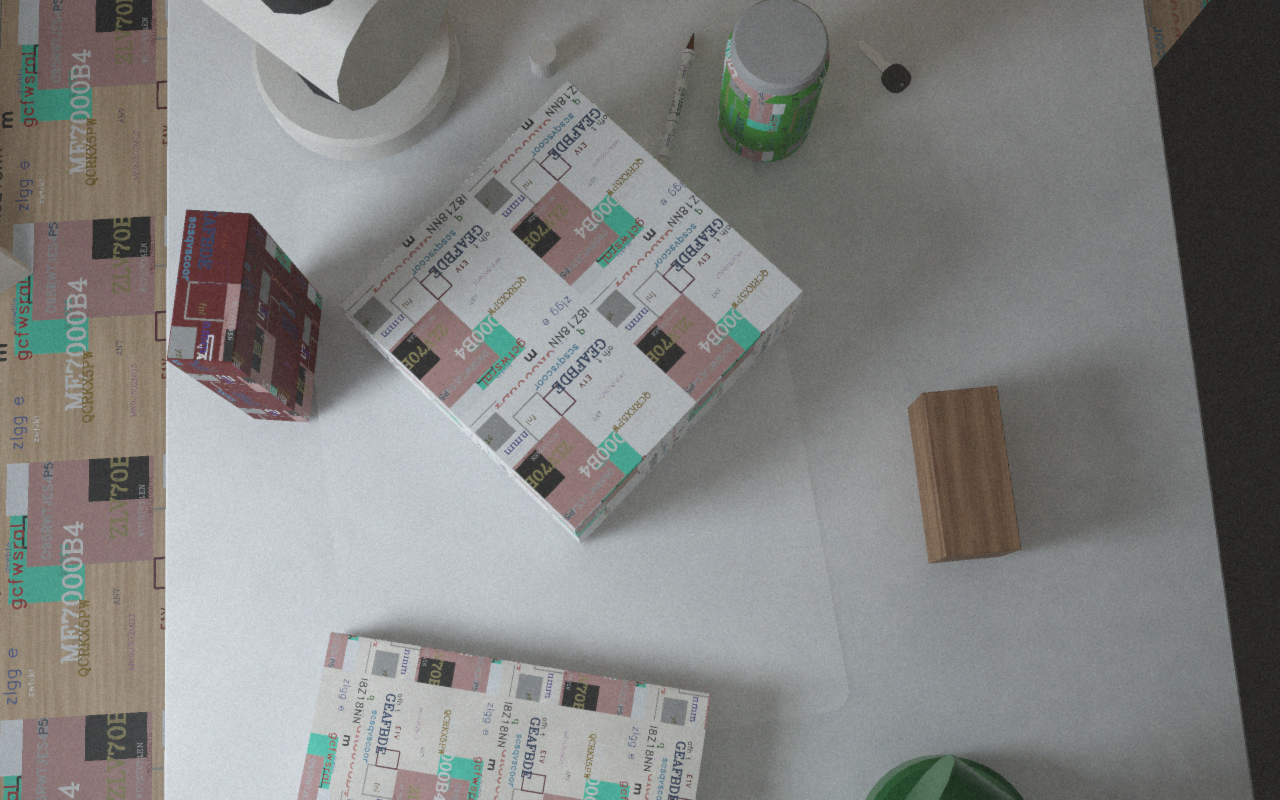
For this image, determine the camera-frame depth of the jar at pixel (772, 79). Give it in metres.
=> 0.867
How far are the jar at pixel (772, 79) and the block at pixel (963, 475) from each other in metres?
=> 0.273
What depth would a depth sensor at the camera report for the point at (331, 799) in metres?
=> 0.876
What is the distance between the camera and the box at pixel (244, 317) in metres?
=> 0.796
